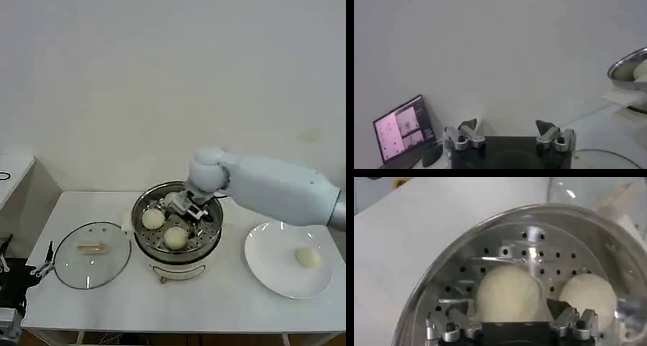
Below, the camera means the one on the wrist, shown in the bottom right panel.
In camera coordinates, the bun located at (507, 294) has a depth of 8 inches.
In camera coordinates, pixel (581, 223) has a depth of 9 inches.
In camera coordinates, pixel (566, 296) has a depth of 10 inches.
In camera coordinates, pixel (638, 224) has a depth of 19 inches.
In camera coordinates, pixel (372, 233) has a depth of 13 inches.
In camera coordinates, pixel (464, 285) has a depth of 9 inches.
